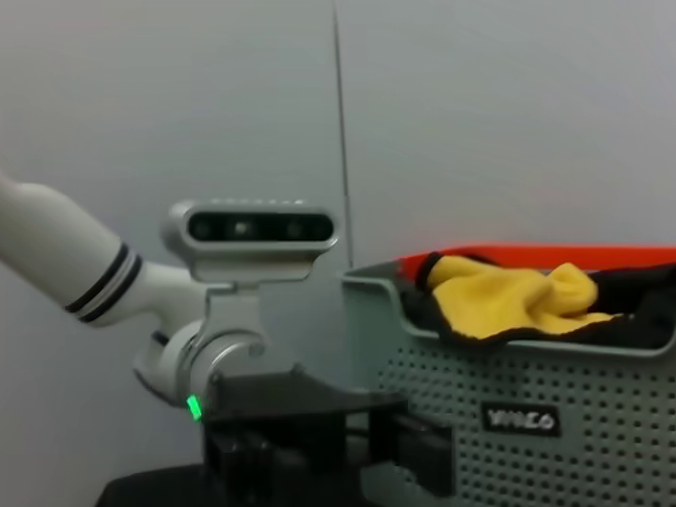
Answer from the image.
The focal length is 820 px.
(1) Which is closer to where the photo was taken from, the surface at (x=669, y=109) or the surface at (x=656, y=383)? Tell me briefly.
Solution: It's the surface at (x=656, y=383).
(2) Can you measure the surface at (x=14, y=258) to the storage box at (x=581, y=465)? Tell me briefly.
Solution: About 371 mm apart.
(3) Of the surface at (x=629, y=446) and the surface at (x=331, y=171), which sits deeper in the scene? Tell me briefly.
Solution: The surface at (x=331, y=171) sits farther back.
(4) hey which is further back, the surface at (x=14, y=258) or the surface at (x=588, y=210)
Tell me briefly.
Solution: The surface at (x=588, y=210) sits farther back.
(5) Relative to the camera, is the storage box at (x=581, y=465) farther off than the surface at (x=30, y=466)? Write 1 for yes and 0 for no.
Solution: 0
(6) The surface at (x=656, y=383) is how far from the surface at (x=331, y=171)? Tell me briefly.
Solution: I get 374 mm.
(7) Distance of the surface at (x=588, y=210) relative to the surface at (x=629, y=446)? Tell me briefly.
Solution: Straight line: 363 mm.
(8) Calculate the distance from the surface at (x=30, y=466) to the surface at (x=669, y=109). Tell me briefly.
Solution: Close to 703 mm.
